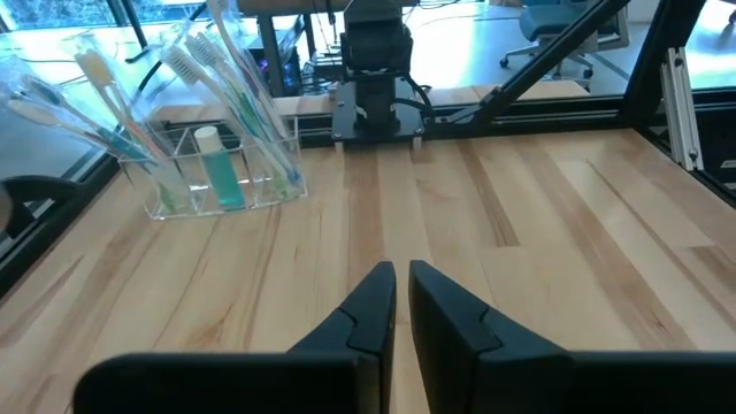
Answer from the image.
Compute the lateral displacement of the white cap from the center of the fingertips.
left: 177 millimeters
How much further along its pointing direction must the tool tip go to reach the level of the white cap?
280 millimeters
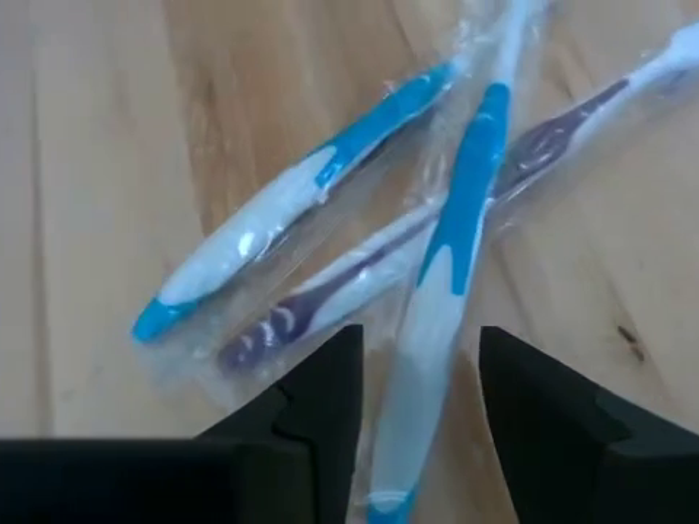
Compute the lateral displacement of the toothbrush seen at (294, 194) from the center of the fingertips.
left: 34 millimeters
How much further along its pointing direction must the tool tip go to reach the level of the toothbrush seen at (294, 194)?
34 millimeters
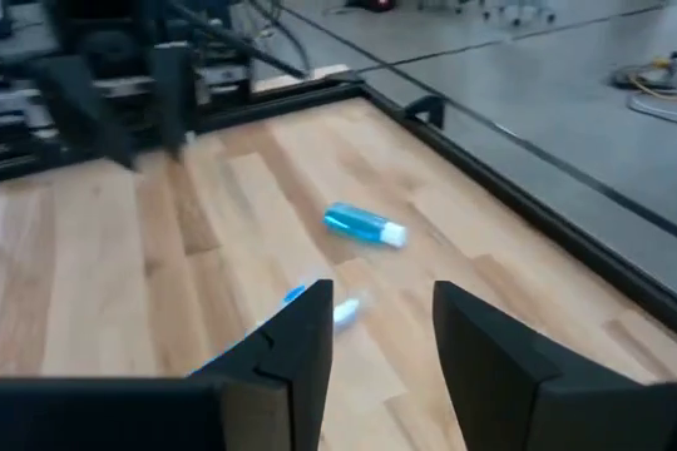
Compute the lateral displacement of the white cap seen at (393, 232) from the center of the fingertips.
right: 39 millimeters
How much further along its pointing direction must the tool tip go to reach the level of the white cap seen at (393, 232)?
302 millimeters
